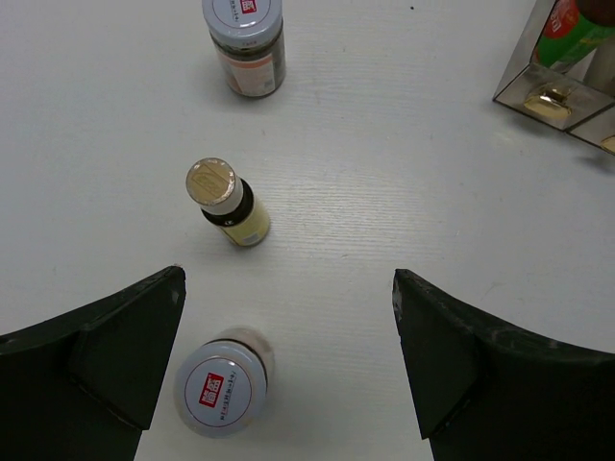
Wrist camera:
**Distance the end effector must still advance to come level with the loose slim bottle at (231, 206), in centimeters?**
Around 7 centimeters.

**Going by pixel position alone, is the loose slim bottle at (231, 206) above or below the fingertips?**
Above.

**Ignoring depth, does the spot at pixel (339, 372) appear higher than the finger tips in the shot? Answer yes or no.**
No.

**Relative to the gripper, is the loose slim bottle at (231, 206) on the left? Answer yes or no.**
Yes.

